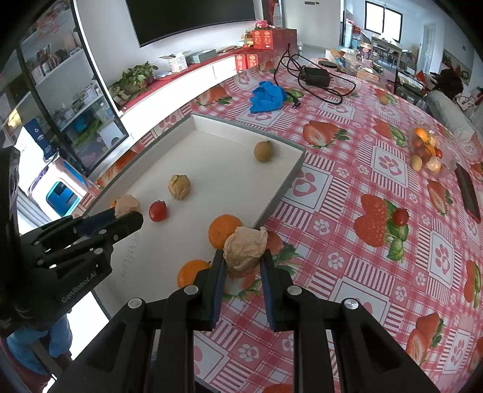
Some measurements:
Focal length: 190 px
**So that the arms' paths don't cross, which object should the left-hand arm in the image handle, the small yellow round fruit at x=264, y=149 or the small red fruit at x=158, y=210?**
the small red fruit

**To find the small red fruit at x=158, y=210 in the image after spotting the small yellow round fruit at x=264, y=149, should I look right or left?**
left

